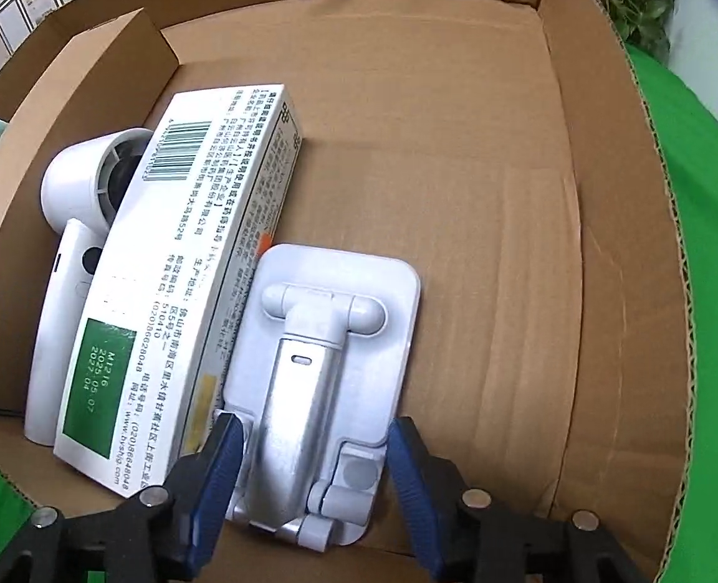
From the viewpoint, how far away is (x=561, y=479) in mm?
118

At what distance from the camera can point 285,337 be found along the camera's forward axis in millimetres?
125

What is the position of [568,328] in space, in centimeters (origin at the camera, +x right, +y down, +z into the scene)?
(8.5, 1.3, 13.7)

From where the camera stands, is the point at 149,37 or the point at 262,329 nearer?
the point at 262,329

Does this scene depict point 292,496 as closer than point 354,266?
Yes

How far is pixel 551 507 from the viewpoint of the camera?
116 mm

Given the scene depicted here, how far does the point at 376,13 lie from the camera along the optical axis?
0.700 feet

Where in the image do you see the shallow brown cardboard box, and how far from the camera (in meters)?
[617, 290], 0.111 meters

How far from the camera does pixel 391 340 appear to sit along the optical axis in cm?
12.9

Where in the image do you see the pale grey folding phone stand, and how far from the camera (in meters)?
[324,383], 0.120 meters

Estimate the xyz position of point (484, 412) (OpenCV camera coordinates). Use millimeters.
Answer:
(48, 44, 133)

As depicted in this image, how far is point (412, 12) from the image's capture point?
0.686ft

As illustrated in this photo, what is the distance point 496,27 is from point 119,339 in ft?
0.903

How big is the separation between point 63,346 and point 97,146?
0.301 feet

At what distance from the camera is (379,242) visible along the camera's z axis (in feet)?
0.523

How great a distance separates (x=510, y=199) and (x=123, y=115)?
0.218 m

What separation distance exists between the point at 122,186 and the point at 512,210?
171 mm

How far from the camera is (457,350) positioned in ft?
0.463

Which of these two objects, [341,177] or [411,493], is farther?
[341,177]
